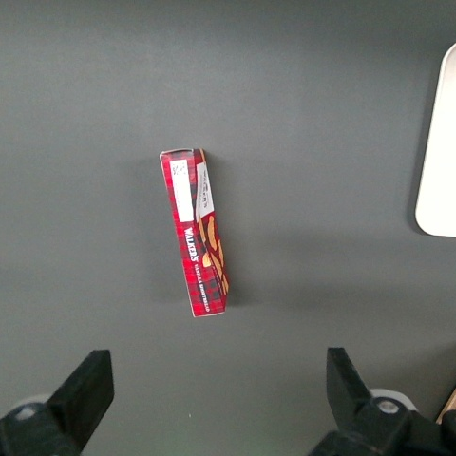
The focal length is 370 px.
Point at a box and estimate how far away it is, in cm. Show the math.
Location: (185, 166)
Endpoints: (181, 149), (214, 314)
Size in pixels = √((214 - 181)² + (314 - 149)²) = 168 px
Real size ≈ 21.5 cm
Distance from the camera = focal length × real size / size in pixels = 370 × 21.5 / 168 = 47.4 cm
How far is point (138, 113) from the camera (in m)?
0.521
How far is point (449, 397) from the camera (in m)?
0.608
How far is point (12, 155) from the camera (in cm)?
53.9
